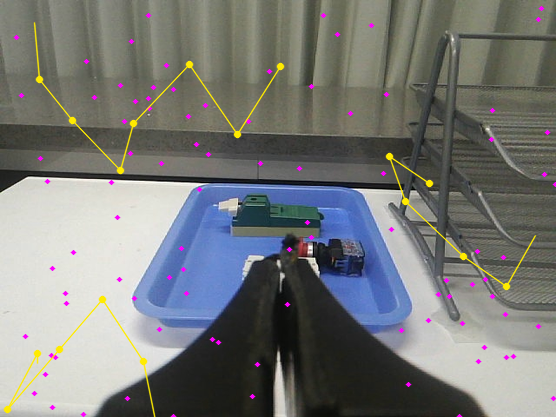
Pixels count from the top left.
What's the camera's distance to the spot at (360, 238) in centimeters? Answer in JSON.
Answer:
{"answer_cm": 53.7}
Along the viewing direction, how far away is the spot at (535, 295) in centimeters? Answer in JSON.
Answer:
{"answer_cm": 43.4}
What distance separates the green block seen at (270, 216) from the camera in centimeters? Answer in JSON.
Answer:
{"answer_cm": 54.4}
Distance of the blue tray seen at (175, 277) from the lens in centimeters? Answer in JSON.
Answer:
{"answer_cm": 45.5}
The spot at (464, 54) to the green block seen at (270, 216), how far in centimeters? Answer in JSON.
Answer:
{"answer_cm": 95.6}
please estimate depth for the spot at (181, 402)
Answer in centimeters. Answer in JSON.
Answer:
{"answer_cm": 5.3}
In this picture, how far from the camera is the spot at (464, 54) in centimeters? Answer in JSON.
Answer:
{"answer_cm": 121.8}
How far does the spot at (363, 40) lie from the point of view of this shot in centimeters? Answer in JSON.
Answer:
{"answer_cm": 116.7}
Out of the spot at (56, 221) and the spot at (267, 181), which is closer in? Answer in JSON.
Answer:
{"answer": "spot at (56, 221)"}
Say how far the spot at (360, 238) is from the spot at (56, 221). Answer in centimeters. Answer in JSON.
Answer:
{"answer_cm": 40.3}
